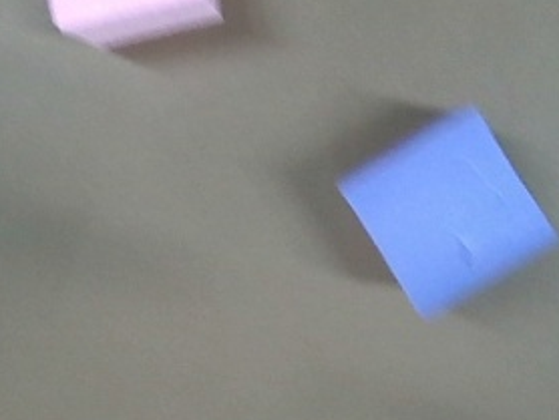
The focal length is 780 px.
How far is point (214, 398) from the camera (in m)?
0.374
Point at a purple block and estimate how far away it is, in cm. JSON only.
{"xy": [453, 222], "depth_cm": 29.6}
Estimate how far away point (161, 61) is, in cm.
36.4
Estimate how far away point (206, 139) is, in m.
0.365
